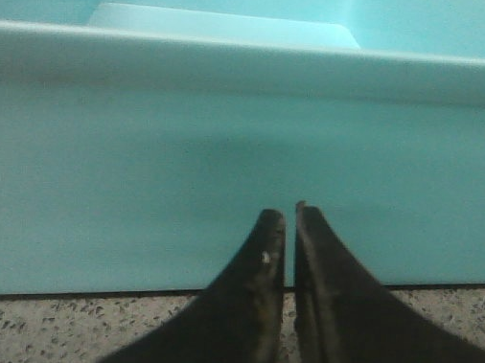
the box @ [268, 179] z distance from camera: 149 millimeters
the box @ [268, 179] offset above or below gripper aim (wrist camera): Up by 5 millimeters
the box @ [268, 179] horizontal offset from tool tip: Left by 6 millimeters
